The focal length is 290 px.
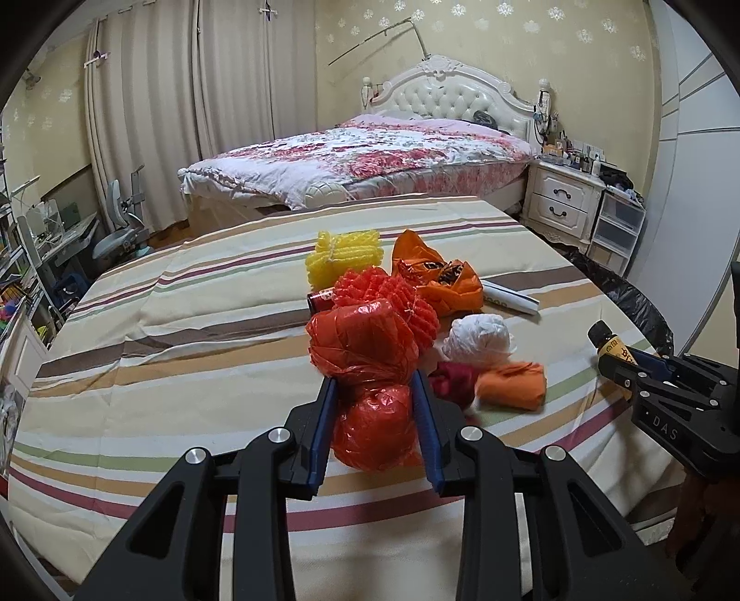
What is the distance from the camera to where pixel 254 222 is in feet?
1.382

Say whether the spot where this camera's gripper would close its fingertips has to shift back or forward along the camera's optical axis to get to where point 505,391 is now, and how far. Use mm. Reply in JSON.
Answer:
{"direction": "forward", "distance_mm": 35}

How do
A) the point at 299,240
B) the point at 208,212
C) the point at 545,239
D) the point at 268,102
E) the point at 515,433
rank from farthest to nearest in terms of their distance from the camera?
the point at 268,102 > the point at 545,239 > the point at 208,212 > the point at 299,240 > the point at 515,433

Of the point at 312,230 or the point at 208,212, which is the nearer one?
the point at 312,230

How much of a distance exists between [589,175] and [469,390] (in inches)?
79.44

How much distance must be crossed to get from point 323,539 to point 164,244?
2788 millimetres

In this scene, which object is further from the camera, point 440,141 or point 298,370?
point 440,141

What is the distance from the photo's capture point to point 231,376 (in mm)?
199

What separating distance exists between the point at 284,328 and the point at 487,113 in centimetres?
238.3

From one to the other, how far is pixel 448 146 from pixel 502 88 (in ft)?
4.447

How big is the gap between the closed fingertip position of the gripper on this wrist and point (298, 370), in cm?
9.4

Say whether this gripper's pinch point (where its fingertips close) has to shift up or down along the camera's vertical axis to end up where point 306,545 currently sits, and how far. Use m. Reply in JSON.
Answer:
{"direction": "down", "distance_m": 0.092}

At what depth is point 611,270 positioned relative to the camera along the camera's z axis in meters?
1.410

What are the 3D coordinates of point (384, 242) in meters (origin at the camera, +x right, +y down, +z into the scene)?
(0.013, -0.085, 0.349)

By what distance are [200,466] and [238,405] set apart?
138 mm

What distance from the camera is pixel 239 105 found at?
201.4cm

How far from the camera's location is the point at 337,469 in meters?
0.148

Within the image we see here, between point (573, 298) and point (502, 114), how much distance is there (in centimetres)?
221.0

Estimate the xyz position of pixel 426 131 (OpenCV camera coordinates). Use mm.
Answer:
(358, -1222, 1639)

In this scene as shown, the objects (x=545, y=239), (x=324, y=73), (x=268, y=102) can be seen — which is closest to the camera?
(x=545, y=239)

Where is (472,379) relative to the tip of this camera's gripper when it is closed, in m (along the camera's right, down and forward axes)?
(0.061, 0.008, 0.033)

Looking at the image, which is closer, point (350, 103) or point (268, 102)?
point (268, 102)

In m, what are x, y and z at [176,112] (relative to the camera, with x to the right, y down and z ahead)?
(-1.781, -1.791, 1.597)

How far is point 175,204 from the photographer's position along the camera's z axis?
207.9 cm

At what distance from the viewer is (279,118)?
7.872 ft

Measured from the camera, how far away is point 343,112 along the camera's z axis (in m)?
2.723

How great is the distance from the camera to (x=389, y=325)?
0.382ft
